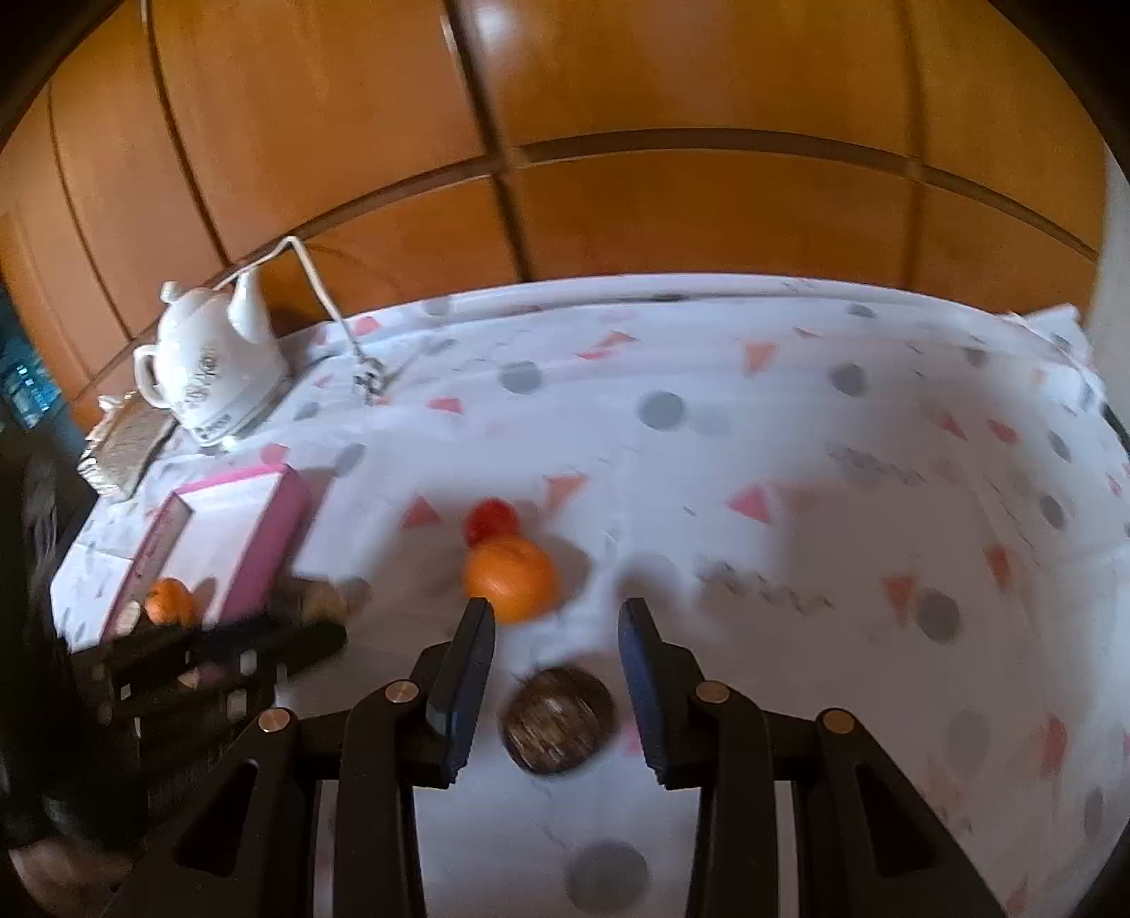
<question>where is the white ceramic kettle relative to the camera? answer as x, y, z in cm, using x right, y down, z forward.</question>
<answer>-33.8, -12.5, 32.3</answer>
